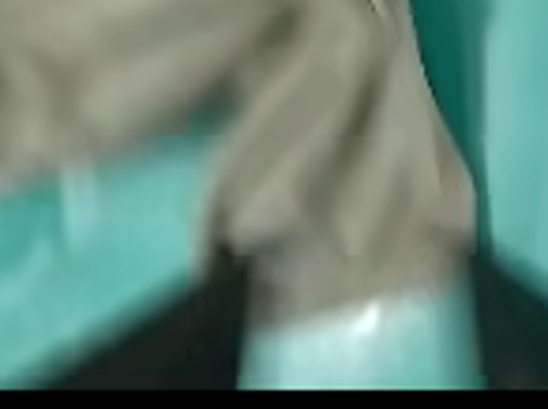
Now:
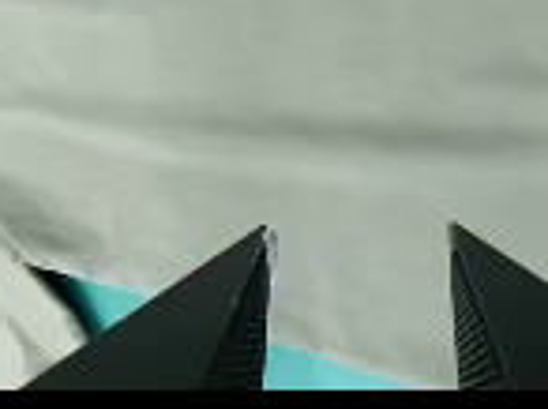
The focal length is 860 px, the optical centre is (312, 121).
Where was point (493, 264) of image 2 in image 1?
on the gripper
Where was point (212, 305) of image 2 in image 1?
on the gripper
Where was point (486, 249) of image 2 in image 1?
on the gripper
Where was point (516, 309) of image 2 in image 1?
on the gripper
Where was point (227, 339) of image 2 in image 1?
on the gripper
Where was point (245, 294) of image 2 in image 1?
on the gripper
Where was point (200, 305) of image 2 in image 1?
on the gripper
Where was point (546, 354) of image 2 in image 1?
on the gripper
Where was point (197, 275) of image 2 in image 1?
on the gripper
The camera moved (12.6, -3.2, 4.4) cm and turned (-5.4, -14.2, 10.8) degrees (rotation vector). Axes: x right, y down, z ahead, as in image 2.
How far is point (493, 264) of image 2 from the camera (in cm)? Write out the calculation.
Same point in image 1: it moves with the camera, so can't triangulate
Depth: about 15.1 cm
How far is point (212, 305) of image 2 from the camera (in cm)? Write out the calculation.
Same point in image 1: it moves with the camera, so can't triangulate
Depth: about 12.7 cm
